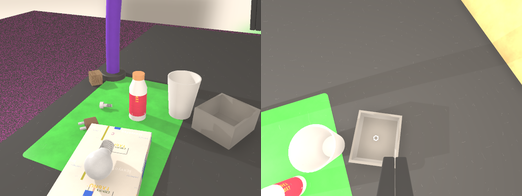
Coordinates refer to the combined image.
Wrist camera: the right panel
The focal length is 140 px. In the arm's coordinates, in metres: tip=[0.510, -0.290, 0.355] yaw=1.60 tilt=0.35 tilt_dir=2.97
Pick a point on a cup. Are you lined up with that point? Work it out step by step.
Cup: at (314, 148)
Where the gripper would land: (387, 151)
Error right in the image ~ -0.174 m
Error up in the image ~ 0.009 m
Image right, in the arm's axes = (cos(yaw), sin(yaw)) = (cos(1.60), sin(1.60)) = (-0.029, 1.000)
Image up, in the arm's axes = (-sin(yaw), cos(yaw)) = (-1.000, -0.029)
Move = error right * image right + error up * image up = -0.174 * (-0.029, 1.000) + 0.009 * (-1.000, -0.029) = (-0.004, -0.174) m
New position = tip + move = (0.510, -0.290) + (-0.004, -0.174) = (0.506, -0.464) m
Length of the move = sqrt((-0.004)**2 + (-0.174)**2) = 0.174 m
Lined up (within 0.02 m)? 0.174 >= 0.02, so no
